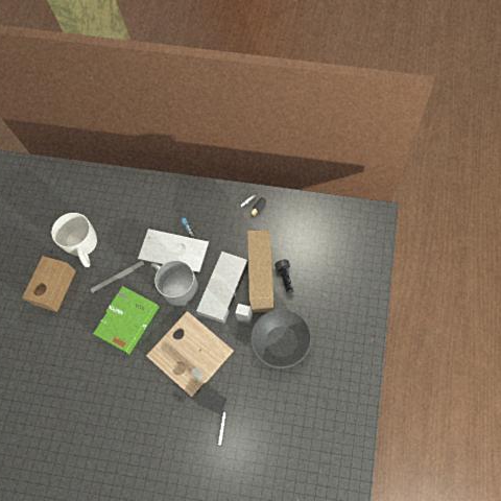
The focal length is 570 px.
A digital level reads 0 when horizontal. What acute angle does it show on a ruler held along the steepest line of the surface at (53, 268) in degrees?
0
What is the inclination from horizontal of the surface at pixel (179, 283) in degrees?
0
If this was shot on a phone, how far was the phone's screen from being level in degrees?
22
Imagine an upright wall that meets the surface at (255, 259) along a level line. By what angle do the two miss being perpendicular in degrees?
0
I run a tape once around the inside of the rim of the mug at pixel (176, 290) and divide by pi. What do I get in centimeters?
7.3
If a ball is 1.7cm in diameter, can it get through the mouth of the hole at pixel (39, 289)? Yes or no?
Yes.
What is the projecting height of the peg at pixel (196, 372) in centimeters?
3.7
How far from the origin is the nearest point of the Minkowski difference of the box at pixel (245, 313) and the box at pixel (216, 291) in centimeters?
2.2
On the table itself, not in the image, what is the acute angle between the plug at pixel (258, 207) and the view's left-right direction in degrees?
54
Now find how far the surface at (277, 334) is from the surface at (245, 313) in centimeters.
8.6
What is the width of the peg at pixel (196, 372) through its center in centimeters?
1.7
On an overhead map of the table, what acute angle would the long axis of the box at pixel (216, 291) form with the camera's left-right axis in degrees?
69
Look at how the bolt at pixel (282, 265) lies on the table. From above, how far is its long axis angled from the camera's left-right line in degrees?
76
